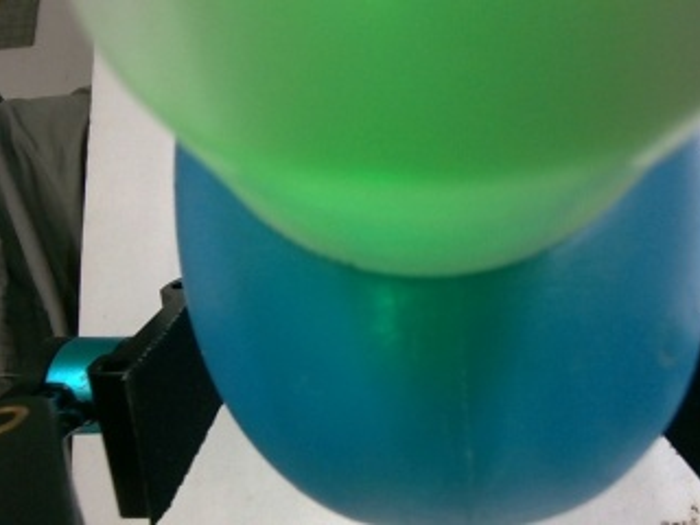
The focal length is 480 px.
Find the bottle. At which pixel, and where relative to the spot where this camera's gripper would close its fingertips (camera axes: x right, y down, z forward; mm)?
[434,372], offset (-4, 7, -55)

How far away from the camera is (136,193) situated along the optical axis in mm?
239

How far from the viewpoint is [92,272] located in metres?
0.231

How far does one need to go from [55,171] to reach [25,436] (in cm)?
28.8

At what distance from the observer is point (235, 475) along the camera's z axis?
0.196 meters

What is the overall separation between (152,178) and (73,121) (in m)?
0.119

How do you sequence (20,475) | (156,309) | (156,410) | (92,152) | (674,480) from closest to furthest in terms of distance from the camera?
(20,475) → (156,410) → (674,480) → (156,309) → (92,152)

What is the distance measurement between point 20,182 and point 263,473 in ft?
0.731

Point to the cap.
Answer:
(434, 121)

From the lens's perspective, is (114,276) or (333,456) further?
(114,276)

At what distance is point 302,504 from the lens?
189 mm

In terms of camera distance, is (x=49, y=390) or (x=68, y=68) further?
(x=68, y=68)

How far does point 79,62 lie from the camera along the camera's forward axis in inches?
41.52

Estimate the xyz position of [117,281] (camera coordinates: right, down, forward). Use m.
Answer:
(-0.109, 0.009, 0.228)

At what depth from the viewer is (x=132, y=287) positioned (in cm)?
22.6

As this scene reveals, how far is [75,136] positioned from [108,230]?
0.111 meters

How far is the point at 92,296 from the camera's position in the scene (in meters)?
0.228

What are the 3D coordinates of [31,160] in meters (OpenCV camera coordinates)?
(-0.193, -0.062, 0.295)

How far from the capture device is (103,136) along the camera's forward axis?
25.0cm
